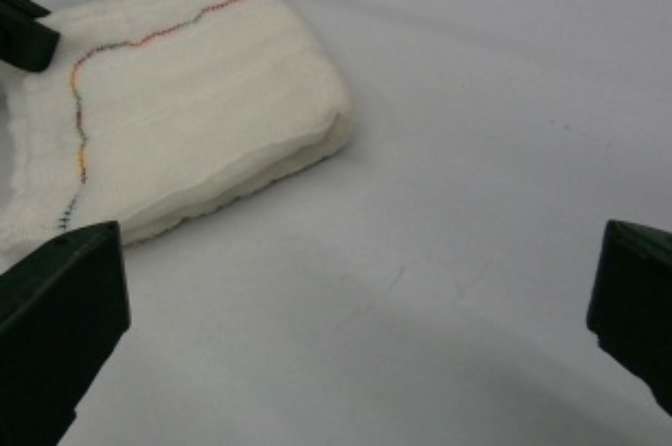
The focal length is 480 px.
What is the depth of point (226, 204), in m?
0.173
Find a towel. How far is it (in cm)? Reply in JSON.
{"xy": [189, 106], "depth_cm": 18.6}
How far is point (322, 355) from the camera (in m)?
0.134
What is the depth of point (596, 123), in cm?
16.4
